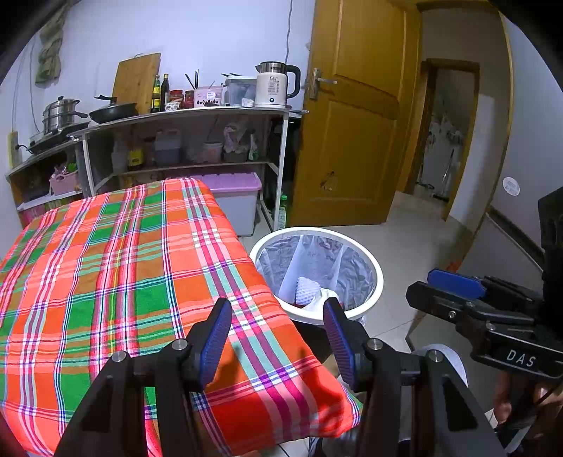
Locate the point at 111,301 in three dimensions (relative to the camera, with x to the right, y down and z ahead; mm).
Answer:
(-208, 68, 203)

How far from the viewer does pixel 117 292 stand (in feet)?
0.708

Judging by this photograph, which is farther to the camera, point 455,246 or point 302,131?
point 455,246

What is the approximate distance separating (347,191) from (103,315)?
4.570ft

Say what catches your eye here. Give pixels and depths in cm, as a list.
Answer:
- purple-lidded storage box [235,200]: 108.9 cm
- plaid-covered table [105,274]: 23.5 cm
- white round trash bin [373,267]: 38.7 cm
- wooden door [348,140]: 112.9 cm

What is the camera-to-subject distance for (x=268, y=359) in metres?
0.184

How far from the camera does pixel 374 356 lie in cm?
6.9

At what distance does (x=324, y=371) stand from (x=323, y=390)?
0.92 inches

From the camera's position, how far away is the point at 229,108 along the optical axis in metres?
0.778

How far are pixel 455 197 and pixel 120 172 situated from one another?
10.055 feet

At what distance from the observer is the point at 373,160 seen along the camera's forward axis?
49.04 inches

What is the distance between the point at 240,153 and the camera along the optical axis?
3.883ft

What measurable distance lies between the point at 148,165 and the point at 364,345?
4.619 feet

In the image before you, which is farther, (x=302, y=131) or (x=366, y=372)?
(x=302, y=131)

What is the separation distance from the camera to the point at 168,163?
1.097m

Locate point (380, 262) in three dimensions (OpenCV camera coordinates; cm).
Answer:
(60.9, 10.0, 119.7)

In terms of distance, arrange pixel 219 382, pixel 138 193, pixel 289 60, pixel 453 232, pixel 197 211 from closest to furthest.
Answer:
pixel 219 382 < pixel 197 211 < pixel 138 193 < pixel 289 60 < pixel 453 232

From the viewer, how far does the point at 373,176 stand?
1325 mm
